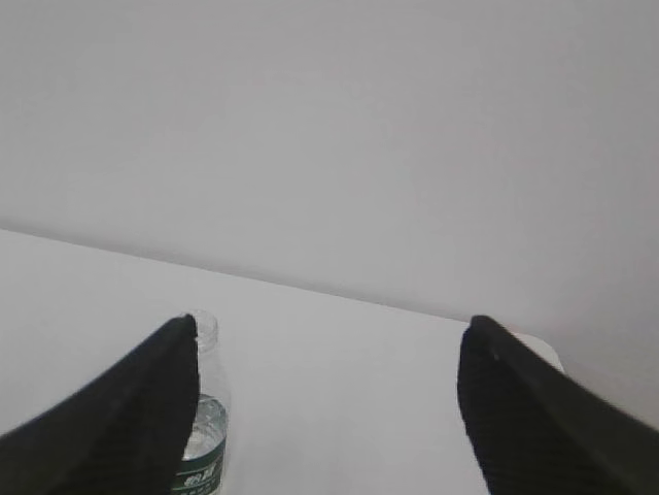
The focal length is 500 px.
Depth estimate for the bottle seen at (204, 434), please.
About 34.4 centimeters.
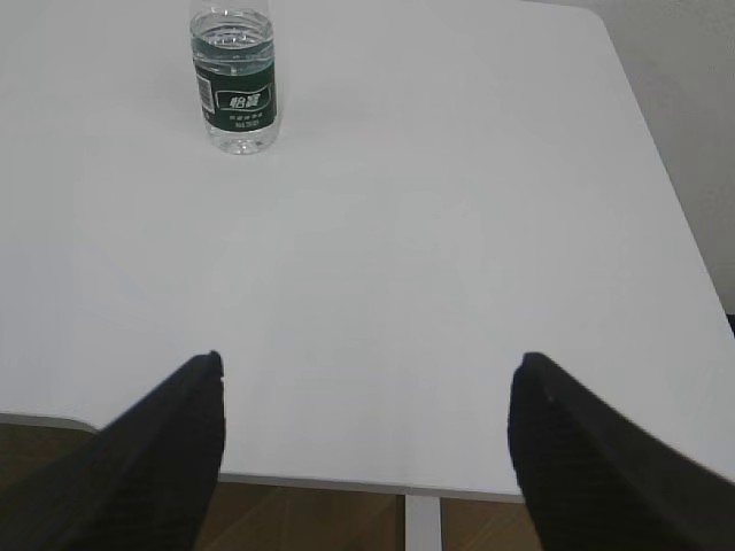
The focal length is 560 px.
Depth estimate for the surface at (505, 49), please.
About 63.6 centimeters.
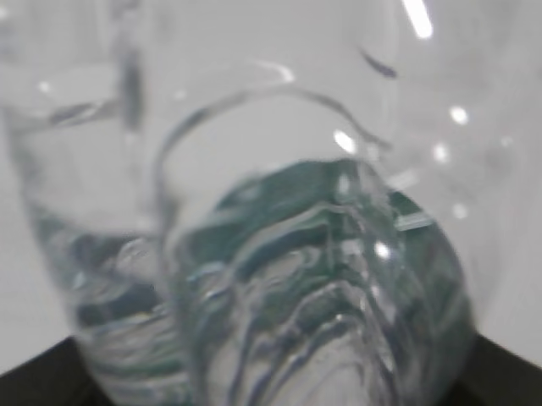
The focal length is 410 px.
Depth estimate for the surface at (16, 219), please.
About 29.4 centimeters.
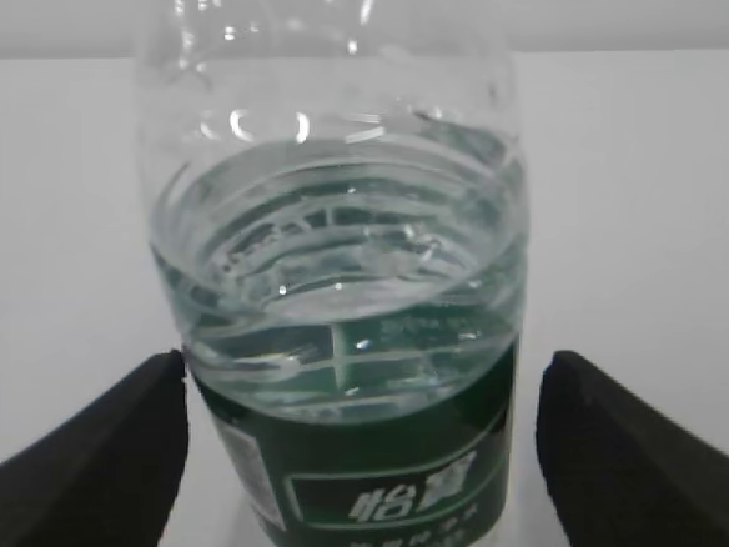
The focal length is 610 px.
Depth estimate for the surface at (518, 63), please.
About 36.7 centimeters.
